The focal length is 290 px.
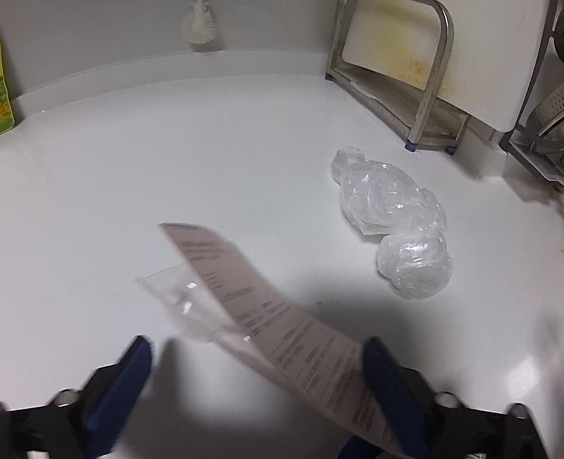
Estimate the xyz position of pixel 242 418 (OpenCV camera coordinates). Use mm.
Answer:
(-16, 80, 104)

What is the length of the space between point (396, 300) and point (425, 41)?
25.8 centimetres

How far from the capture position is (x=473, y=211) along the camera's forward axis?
0.234m

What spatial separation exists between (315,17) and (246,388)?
46.2 centimetres

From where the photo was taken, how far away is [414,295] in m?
0.159

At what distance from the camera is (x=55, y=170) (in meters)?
0.204

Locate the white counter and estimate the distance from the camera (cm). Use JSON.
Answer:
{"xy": [68, 238], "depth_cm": 15.6}

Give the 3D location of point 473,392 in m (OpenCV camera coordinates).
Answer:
(0.112, 0.087, 0.119)

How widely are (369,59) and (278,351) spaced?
36.6cm

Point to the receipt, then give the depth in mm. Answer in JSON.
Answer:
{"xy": [276, 337], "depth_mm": 112}

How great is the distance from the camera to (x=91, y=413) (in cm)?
5.3

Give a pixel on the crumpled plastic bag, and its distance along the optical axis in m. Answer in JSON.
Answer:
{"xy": [395, 224], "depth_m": 0.149}

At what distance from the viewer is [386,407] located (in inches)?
3.08

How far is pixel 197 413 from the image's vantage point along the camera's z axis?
0.102 metres

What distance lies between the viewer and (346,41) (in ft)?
1.169

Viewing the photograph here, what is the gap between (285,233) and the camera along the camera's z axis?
18.0cm

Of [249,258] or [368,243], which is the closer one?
[249,258]

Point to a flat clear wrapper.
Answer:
(182, 295)

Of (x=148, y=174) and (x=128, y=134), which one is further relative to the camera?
(x=128, y=134)

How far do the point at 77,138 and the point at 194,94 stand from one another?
0.152 metres

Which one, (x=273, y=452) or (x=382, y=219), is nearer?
(x=273, y=452)

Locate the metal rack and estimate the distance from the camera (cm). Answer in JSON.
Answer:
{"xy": [399, 67], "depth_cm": 27.5}
